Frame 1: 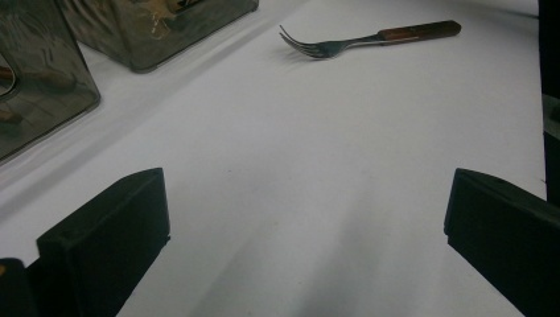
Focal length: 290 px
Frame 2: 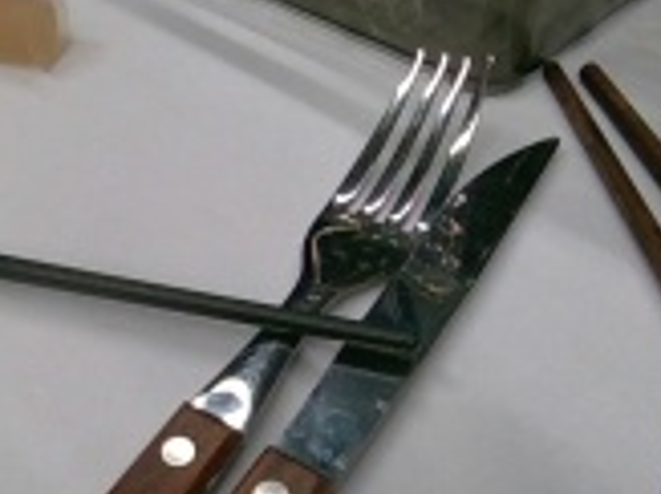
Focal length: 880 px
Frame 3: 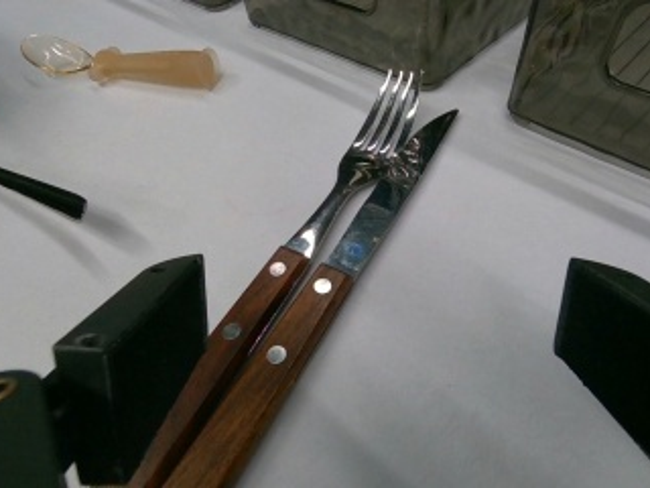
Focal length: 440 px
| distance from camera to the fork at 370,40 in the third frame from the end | 10 in |
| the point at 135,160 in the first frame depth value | 6 in |
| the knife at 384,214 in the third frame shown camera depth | 7 in |
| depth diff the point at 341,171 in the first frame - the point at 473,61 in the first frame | -4 in |
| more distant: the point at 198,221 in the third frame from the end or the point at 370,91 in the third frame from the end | The point at 370,91 in the third frame from the end |
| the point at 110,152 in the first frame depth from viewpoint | 6 in |
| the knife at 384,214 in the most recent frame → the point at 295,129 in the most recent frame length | 3 in |
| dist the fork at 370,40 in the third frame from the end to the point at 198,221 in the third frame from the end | 9 in |
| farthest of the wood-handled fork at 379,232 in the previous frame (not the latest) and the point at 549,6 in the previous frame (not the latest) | The point at 549,6 in the previous frame (not the latest) |
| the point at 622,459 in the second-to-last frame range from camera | 6 in |
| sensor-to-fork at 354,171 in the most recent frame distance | 7 in |
